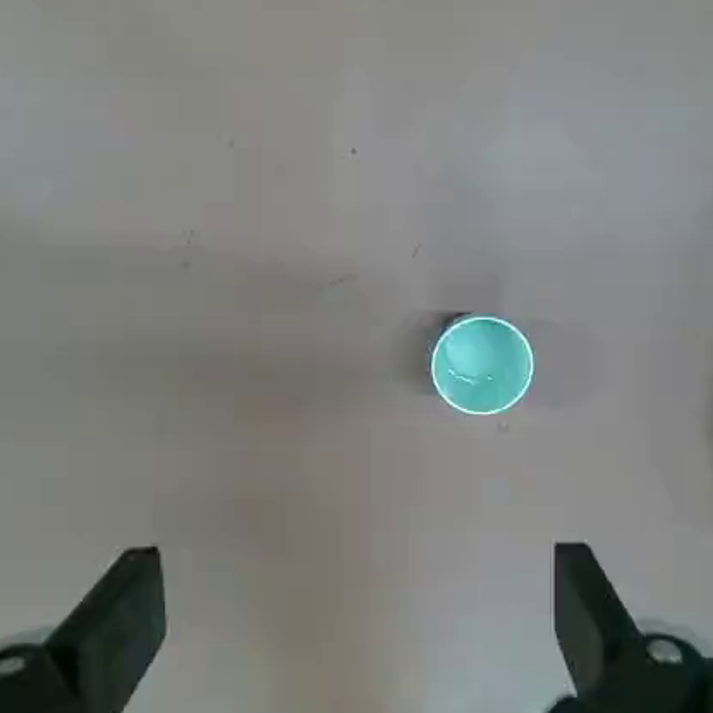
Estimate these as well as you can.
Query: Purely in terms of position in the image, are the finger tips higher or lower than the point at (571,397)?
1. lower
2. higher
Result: 1
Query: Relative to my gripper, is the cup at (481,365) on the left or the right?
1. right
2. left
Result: 1
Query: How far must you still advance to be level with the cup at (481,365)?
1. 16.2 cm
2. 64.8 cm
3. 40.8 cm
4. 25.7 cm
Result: 3
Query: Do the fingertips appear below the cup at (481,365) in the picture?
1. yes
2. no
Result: 1
